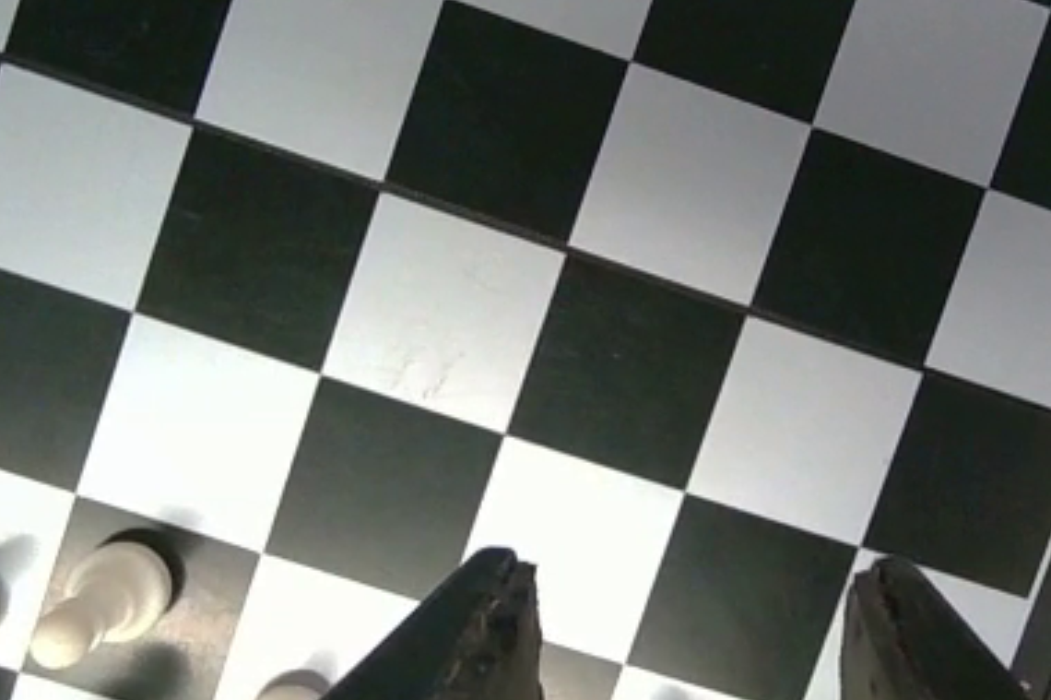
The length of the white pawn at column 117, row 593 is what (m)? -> About 0.023 m.
